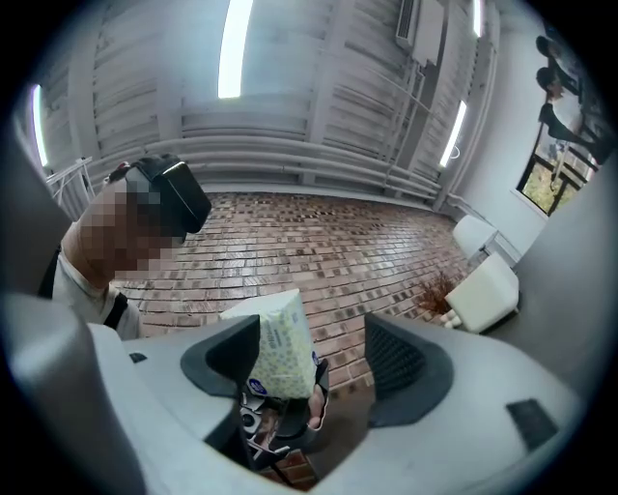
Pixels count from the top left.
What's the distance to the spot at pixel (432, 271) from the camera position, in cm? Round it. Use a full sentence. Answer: From the lens, the spot at pixel (432, 271) is about 97 centimeters away.
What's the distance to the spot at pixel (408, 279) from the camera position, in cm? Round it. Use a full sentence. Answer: From the lens, the spot at pixel (408, 279) is about 85 centimeters away.
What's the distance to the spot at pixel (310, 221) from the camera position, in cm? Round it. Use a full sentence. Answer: From the lens, the spot at pixel (310, 221) is about 114 centimeters away.
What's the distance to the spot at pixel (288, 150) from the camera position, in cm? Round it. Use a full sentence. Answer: From the lens, the spot at pixel (288, 150) is about 136 centimeters away.
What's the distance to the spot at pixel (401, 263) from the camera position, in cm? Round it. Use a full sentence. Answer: From the lens, the spot at pixel (401, 263) is about 97 centimeters away.
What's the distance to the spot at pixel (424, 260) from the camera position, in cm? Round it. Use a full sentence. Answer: From the lens, the spot at pixel (424, 260) is about 105 centimeters away.
